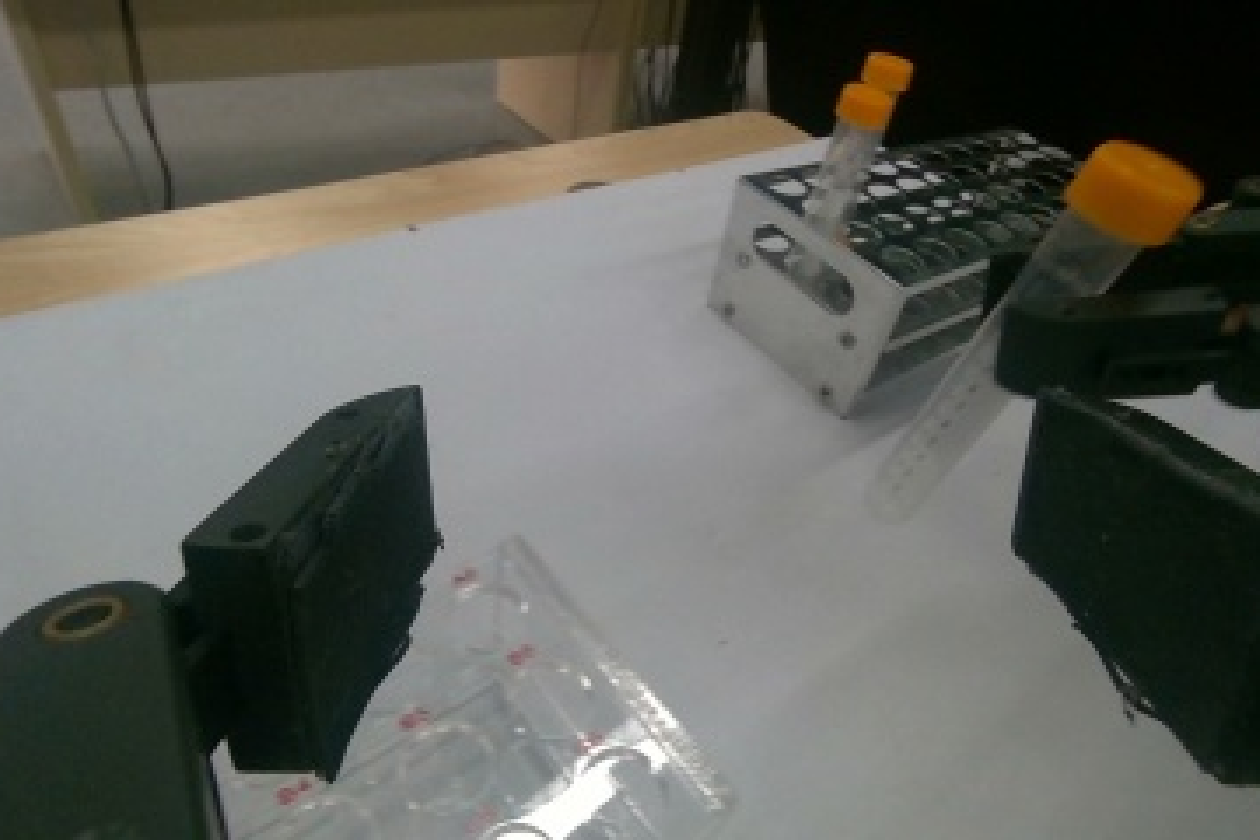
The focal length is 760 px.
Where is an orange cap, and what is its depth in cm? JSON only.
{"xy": [1135, 190], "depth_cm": 14.1}
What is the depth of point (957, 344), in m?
0.375
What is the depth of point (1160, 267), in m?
0.175
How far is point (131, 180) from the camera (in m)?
1.469
